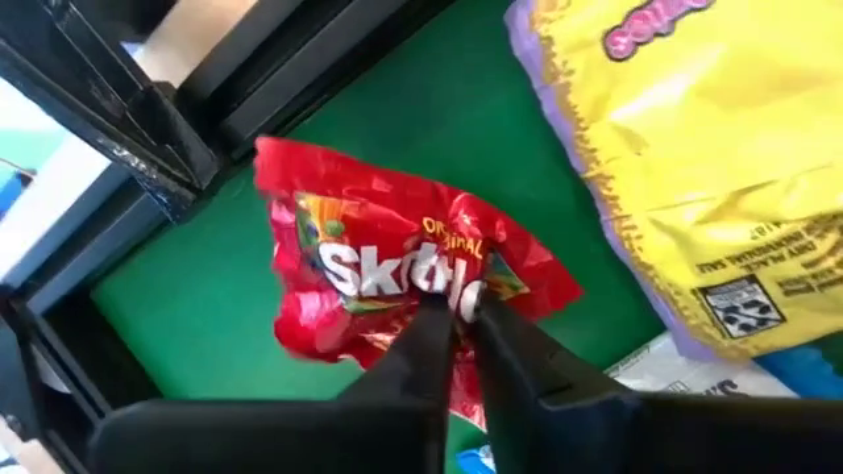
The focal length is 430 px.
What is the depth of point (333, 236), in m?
0.094
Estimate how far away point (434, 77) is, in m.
0.091
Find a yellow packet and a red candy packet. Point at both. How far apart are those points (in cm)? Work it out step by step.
Yellow packet: at (689, 86), depth ≈ 6.6 cm
Red candy packet: at (387, 236), depth ≈ 9.4 cm
Gap across the image ≈ 5.5 cm
Depth gap = 9.4 − 6.6 = 2.8 cm
Total distance = √(gap across the image² + depth gap²) = √(5.5² + 2.8²) = 6.2 cm
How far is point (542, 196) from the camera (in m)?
0.094
